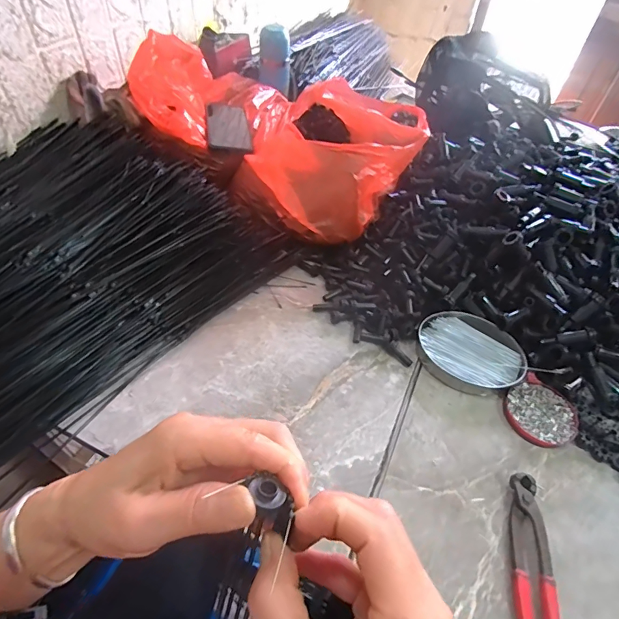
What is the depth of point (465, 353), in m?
0.525
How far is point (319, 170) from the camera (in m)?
0.634
